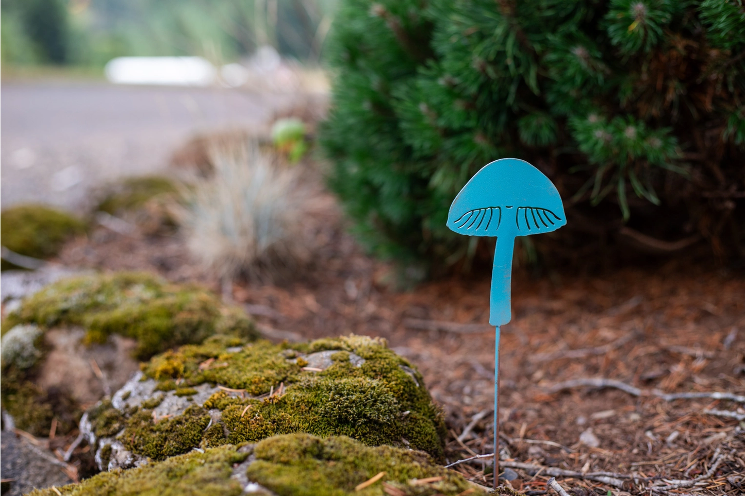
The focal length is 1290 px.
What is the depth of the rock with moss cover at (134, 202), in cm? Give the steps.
Opposite edges: (94, 199), (176, 199)
Real span ≈ 13.6 cm
Span in pixels = 176 - 94 = 82 px
Distance from the camera = focal length × real span / span in pixels = 1290 × 13.6 / 82 = 214.0 cm
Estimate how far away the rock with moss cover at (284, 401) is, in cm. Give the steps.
Opposite edges: (90, 424), (442, 410)
Real span ≈ 29.2 cm
Span in pixels = √((442 - 90)² + (424 - 410)²) = 352 px
Distance from the camera = focal length × real span / span in pixels = 1290 × 29.2 / 352 = 107.0 cm
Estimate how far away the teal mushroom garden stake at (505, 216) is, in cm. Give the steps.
Opposite edges: (565, 215), (495, 485)
Real span ≈ 22.1 cm
Span in pixels = √((565 - 495)² + (485 - 215)²) = 279 px
Distance from the camera = focal length × real span / span in pixels = 1290 × 22.1 / 279 = 102.2 cm
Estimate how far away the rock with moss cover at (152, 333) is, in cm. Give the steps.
Opposite edges: (17, 422), (243, 310)
Real span ≈ 23.7 cm
Span in pixels = √((243 - 17)² + (422 - 310)²) = 252 px
Distance from the camera = focal length × real span / span in pixels = 1290 × 23.7 / 252 = 121.3 cm
